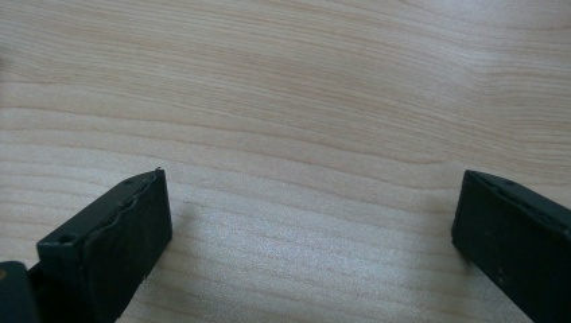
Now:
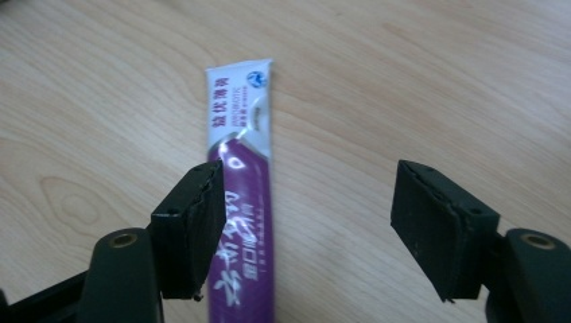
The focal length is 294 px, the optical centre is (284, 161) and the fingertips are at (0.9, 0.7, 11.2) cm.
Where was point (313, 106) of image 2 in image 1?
[63, 88]
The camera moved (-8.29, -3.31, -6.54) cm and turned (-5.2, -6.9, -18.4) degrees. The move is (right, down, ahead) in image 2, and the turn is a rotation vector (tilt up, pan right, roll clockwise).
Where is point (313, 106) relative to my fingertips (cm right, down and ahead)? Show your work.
Same point in image 1: (63, 88)
Lens distortion: small
Corrected for the turn = (63, 88) rotated by (5.2, 6.9, 18.4) degrees = (143, 7)
Parallax in x = 143 − 313 = -170 px
Pixels from centre = 143 − 284 = -141 px
Depth = (focal length × move right − pixels from centre × move ahead) / parallax = (294 × (-8.29) − (-141) × (-6.54)) / (-170) = (-2437.26 − 922.14) / (-170) = -3359.4 / (-170) = 19.8 cm
Right of the camera = (x − centre x) × depth / focal length = (313 − 284) × 19.8 / 294 = 2.0 cm
Down from the camera = (y − centre y) × depth / focal length = (106 − 161) × 19.8 / 294 = -3.7 cm
Offset = (right, down, depth) − fingertips = (2.0, -3.7, 19.8) − (0.9, 0.7, 11.2) = (1.1, -4.4, 8.6) cm
Is that point where the fingertips would close? no
